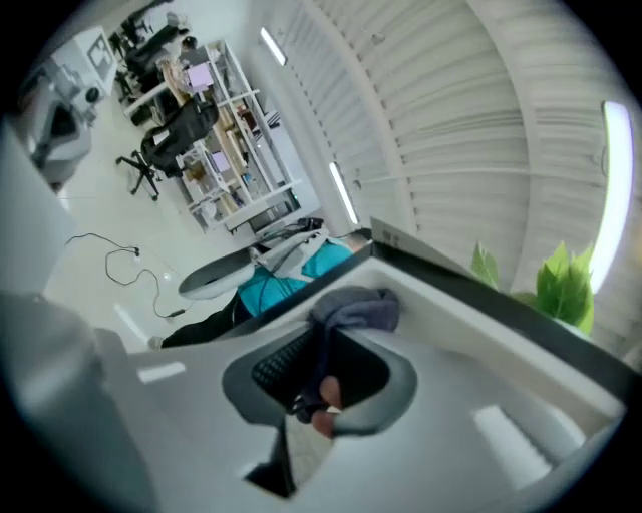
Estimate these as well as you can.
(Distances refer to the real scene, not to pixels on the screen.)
How long would a straight line from the point at column 250, row 166 to the point at column 256, row 173 be? 0.18 m
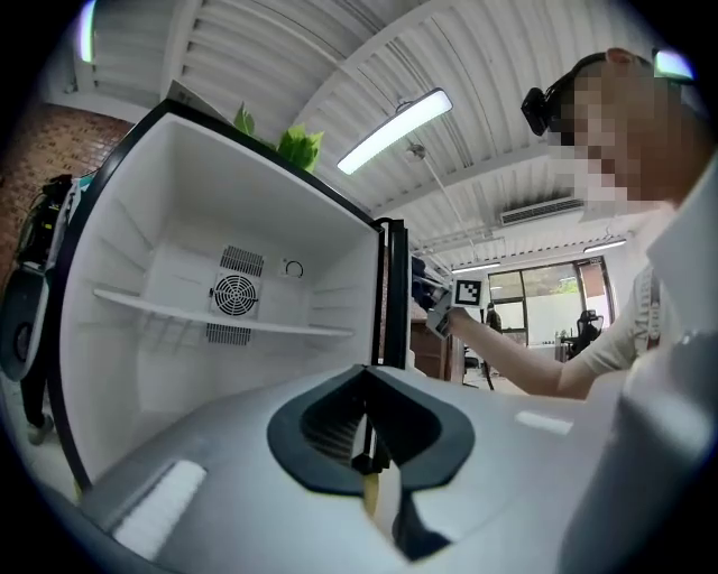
How long would a straight line from the point at column 385, row 232 to the point at column 518, row 293 be? 4.96 m
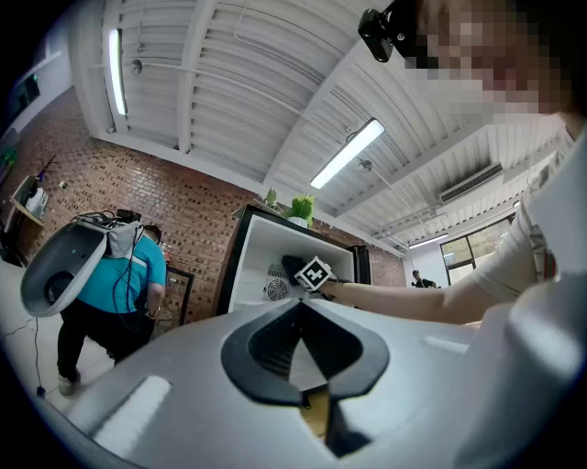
How long would a straight line from the point at column 219, row 212 to the point at column 234, row 118 be? 1.34 m
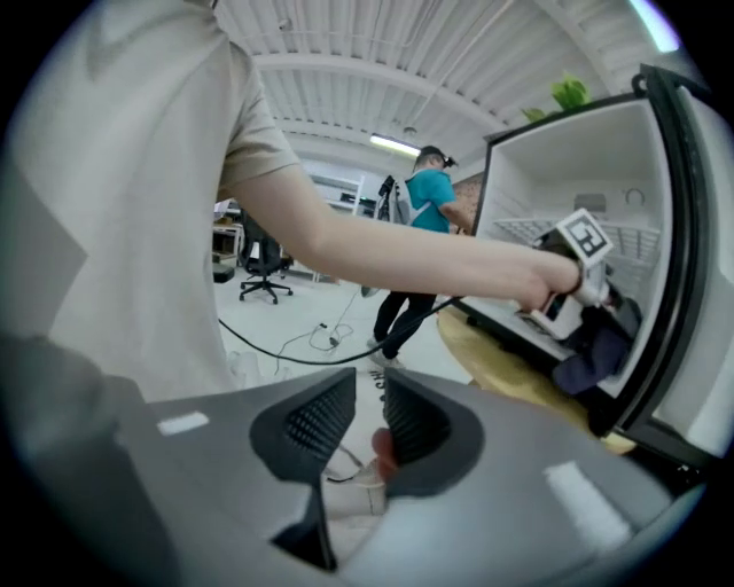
How long would a straight line from the point at column 275, row 398 to the point at column 251, row 299 be? 2.13 m
